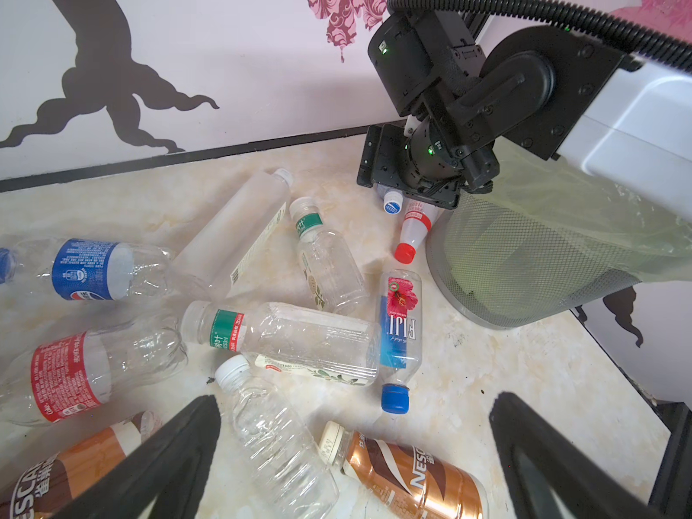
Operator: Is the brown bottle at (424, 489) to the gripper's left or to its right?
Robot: right
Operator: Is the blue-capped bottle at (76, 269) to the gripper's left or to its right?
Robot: left
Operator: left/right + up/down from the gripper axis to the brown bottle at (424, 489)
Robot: right 67 mm and down 218 mm
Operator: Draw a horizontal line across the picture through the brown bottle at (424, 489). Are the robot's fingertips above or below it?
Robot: above
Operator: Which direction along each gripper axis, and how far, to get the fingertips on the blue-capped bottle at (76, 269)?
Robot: left 253 mm, down 49 mm and forward 172 mm
